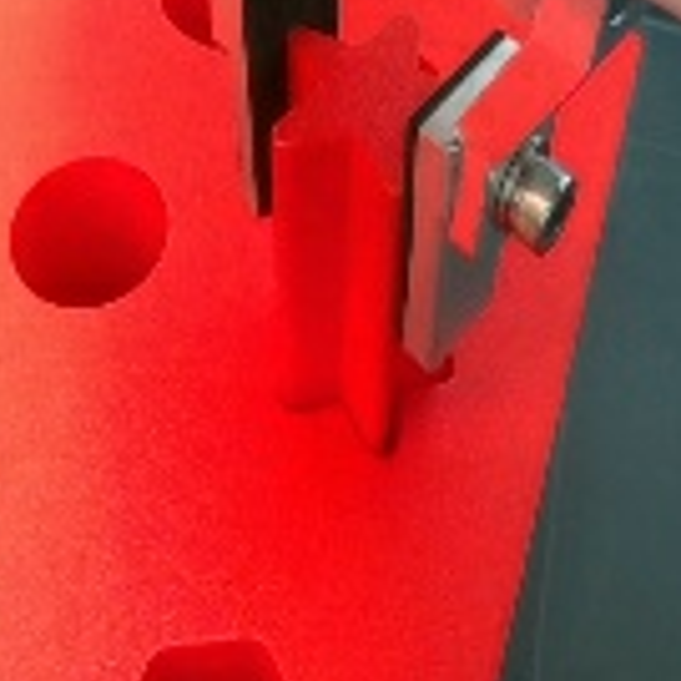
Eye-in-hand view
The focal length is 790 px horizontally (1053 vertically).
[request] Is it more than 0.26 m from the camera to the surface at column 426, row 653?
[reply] no
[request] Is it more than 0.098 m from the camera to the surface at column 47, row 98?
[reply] yes
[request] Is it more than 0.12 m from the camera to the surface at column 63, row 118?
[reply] yes
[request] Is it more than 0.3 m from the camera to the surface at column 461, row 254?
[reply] no
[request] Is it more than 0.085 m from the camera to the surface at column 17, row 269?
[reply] yes
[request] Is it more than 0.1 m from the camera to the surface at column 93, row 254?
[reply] yes
